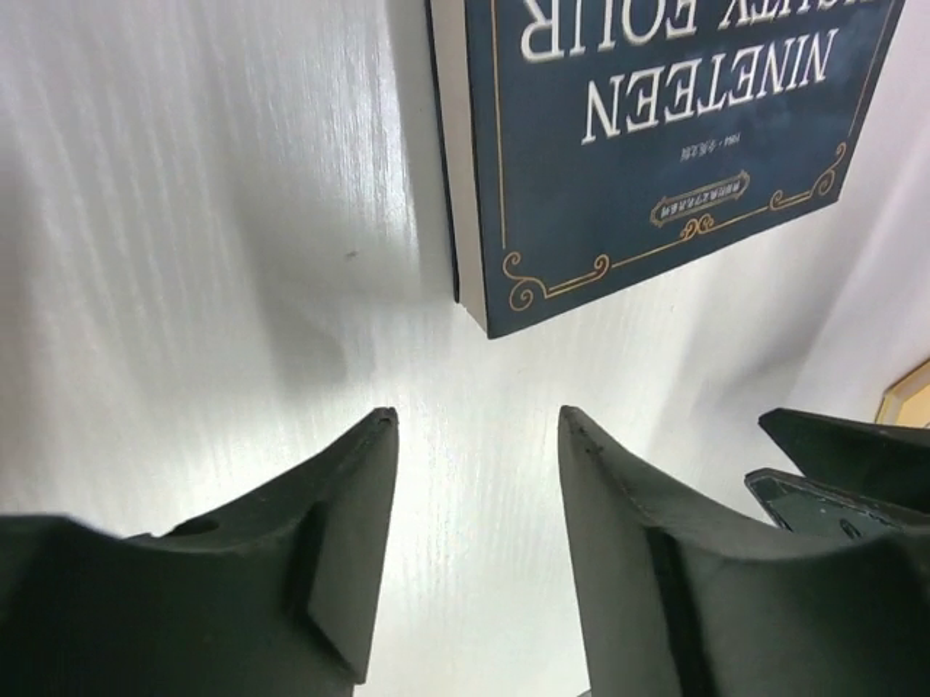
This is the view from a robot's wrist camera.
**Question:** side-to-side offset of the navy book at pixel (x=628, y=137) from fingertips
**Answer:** 1.4 inches right

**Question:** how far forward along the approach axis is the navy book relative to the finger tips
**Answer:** 1.8 inches

